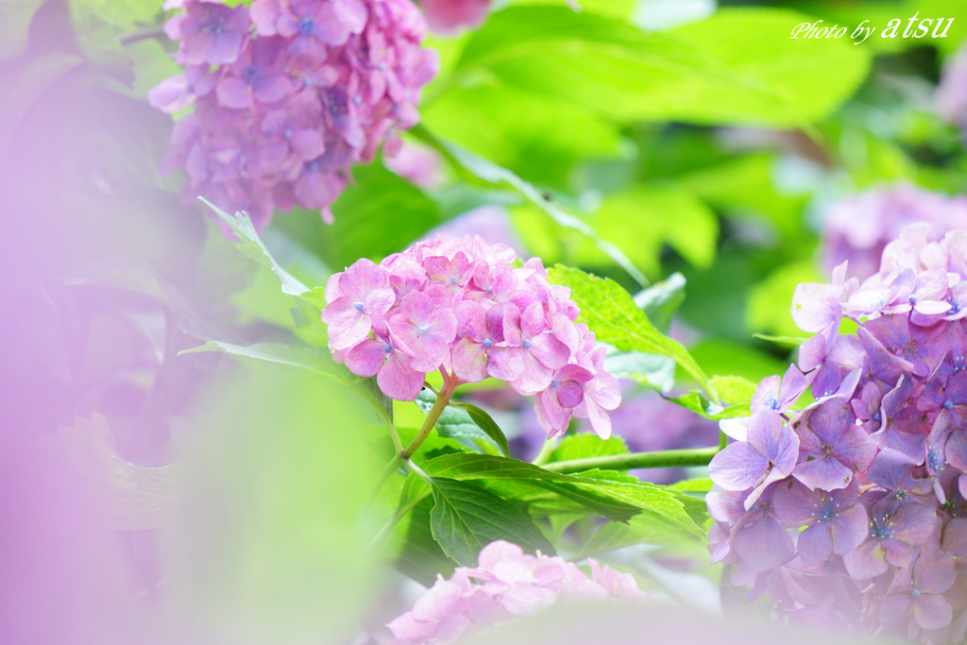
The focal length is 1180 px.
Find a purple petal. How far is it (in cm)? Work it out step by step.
Pixel: (763, 542)
Endpoints: (737, 527), (790, 559)
Span in the image = √((790 − 737)² + (559 − 527)²) = 62 px
Physical span ≈ 2.4 cm
Distance = focal length × physical span / span in the image = 1180 × 2.4 / 62 = 45.7 cm
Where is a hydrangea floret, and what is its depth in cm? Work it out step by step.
Pixel: (470, 329)
Endpoints: (328, 288), (615, 378)
Span in the image = √((615 − 328)² + (378 − 288)²) = 301 px
Physical span ≈ 11.3 cm
Distance = focal length × physical span / span in the image = 1180 × 11.3 / 301 = 44.3 cm
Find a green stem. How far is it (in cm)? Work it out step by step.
Pixel: (638, 461)
Endpoints: (546, 467), (718, 451)
Span in the image = √((718 − 546)² + (467 − 451)²) = 173 px
Physical span ≈ 7.7 cm
Distance = focal length × physical span / span in the image = 1180 × 7.7 / 173 = 52.5 cm
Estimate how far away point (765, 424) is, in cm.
45.6
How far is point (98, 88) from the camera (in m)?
0.56
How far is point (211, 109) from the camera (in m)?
0.55
